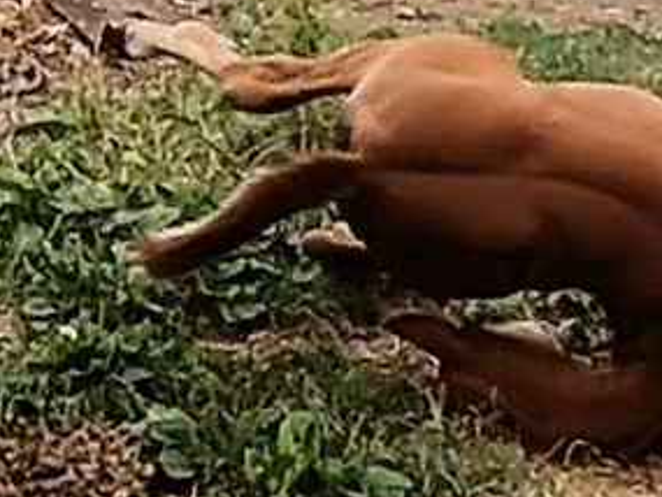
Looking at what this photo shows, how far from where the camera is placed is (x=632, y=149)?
407 centimetres

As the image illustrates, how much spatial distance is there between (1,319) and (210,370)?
43 centimetres

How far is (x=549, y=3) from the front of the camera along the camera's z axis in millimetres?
7704

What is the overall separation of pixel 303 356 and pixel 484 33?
2.62m

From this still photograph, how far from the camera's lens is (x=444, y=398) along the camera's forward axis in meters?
4.26

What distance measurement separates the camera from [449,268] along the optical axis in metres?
4.15

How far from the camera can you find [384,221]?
4.13 meters

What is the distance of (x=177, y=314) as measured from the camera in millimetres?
4533

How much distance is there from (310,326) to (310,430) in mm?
501

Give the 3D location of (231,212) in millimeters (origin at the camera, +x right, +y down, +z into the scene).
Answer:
(-145, -52, 4201)

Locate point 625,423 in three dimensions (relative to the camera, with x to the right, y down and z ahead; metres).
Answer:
(0.43, 0.26, 4.21)

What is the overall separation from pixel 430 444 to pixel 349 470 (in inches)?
6.8

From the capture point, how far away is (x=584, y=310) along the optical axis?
462cm

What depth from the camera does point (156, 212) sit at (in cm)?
487

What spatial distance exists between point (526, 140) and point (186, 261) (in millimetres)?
574

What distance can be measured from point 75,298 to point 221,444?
62 cm

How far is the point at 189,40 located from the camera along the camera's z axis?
481 cm

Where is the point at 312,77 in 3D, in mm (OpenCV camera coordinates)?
(-28, -260, 4404)
